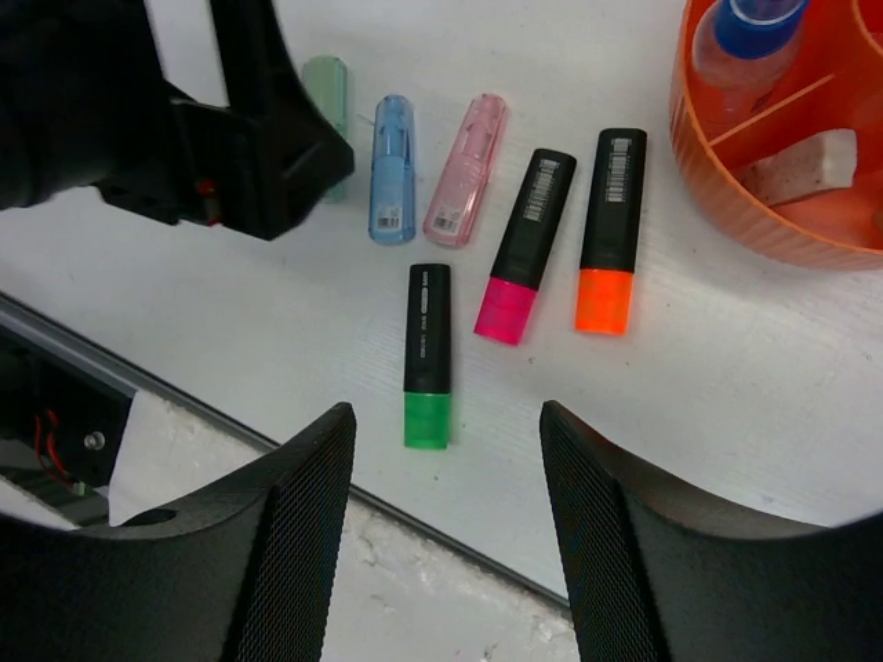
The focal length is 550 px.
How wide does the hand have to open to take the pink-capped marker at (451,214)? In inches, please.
Just about 1 in.

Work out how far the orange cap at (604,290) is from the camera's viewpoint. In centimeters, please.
Estimated at 27 cm.

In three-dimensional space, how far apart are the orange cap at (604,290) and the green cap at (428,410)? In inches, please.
About 5 in apart.

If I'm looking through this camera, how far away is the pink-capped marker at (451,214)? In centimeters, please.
Depth: 30 cm.

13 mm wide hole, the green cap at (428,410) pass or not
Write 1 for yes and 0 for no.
0

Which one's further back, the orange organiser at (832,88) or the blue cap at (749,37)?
The orange organiser is farther.

